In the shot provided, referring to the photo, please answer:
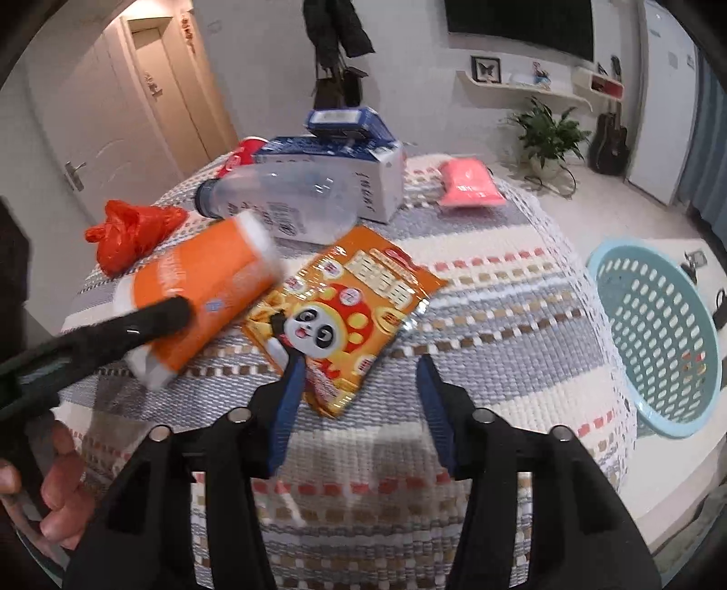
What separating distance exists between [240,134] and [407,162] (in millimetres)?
1686

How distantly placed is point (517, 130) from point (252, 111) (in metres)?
1.683

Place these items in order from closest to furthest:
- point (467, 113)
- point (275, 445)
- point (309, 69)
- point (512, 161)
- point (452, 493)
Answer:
point (275, 445) < point (452, 493) < point (309, 69) < point (467, 113) < point (512, 161)

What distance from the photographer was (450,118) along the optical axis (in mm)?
1395

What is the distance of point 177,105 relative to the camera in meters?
1.880

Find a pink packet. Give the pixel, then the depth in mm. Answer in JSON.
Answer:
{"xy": [470, 182], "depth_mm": 208}

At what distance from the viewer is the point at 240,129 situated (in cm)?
141.7

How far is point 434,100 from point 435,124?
6.25 inches

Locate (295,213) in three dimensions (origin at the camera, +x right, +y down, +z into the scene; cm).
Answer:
(-4.9, -5.9, 19.5)

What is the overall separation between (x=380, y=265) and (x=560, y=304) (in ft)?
0.409

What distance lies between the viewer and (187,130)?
2.118 m

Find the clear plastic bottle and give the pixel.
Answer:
[282, 200]

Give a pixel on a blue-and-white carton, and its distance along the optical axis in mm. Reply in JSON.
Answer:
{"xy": [336, 159], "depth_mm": 194}

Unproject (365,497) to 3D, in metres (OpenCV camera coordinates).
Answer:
(0.002, 0.096, 0.107)

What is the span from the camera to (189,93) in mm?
1954

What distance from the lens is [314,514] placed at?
10.3 cm

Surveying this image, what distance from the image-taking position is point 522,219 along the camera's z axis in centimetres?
20.4

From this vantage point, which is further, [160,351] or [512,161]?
[512,161]

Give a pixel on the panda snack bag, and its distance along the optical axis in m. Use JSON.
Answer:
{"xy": [346, 313], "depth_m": 0.146}

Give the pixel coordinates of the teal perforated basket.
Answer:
(659, 336)

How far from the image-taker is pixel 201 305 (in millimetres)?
144

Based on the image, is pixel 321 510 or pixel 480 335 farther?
pixel 480 335
